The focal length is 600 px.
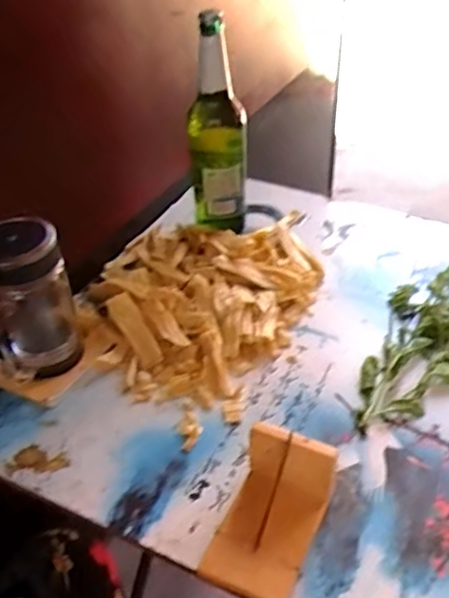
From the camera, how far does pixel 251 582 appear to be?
1.528 feet

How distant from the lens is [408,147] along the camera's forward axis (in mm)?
2205

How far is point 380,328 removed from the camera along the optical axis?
2.275 feet

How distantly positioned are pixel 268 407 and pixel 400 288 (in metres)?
0.249

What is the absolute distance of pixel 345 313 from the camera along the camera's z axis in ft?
2.351

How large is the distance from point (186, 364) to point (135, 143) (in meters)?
0.397

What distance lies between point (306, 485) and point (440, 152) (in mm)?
1961

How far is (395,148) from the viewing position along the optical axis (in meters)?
2.189

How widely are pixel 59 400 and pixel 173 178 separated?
0.449 m

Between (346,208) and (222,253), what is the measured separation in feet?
0.811

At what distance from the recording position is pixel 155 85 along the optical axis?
0.901 meters

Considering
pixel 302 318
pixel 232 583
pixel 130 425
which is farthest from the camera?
pixel 302 318

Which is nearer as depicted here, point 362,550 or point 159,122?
point 362,550

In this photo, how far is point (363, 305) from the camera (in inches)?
28.36

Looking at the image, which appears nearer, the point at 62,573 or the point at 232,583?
the point at 232,583

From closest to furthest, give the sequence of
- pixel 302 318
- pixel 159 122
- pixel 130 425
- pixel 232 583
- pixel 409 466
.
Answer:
pixel 232 583, pixel 409 466, pixel 130 425, pixel 302 318, pixel 159 122

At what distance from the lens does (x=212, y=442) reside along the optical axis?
584 millimetres

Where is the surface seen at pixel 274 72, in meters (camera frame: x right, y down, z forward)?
(0.102, -0.459, 1.198)

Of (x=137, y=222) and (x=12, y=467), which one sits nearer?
(x=12, y=467)

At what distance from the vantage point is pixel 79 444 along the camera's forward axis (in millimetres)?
602

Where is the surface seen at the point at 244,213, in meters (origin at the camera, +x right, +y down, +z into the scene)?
(0.030, -0.126, 0.878)

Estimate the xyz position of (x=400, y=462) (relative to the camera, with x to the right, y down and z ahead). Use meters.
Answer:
(0.164, 0.152, 0.551)
